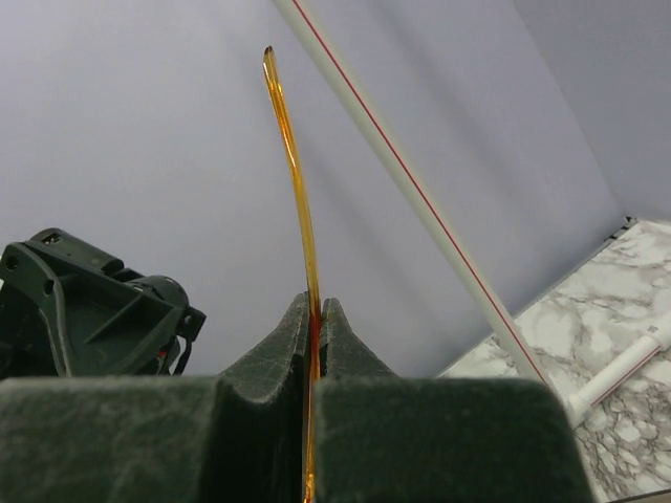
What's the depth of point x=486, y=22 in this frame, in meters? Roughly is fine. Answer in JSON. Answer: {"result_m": 0.69}
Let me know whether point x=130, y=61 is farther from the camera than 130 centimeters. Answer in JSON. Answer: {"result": false}
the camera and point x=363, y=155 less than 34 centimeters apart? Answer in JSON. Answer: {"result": false}
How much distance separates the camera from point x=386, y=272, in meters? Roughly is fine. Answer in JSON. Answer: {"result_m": 0.75}
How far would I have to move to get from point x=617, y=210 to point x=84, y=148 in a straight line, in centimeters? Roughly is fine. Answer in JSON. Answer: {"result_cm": 97}
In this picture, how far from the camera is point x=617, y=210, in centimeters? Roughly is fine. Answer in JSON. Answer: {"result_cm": 82}
